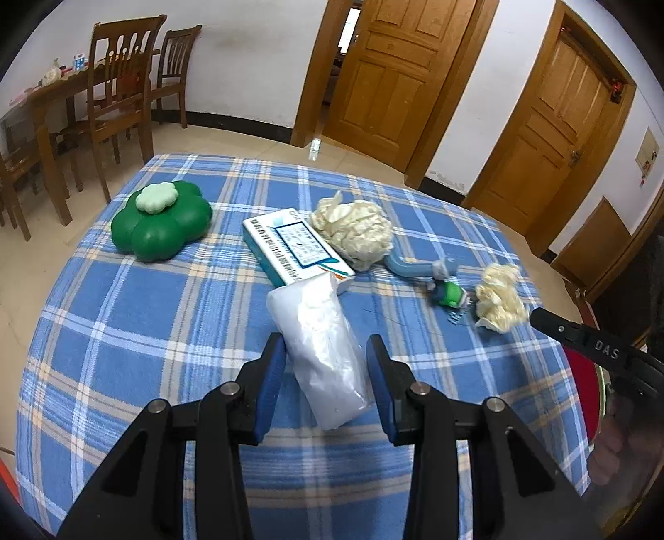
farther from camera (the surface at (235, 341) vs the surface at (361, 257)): surface at (361, 257)
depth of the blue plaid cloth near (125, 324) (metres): 0.131
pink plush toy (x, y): Pink plush toy not found
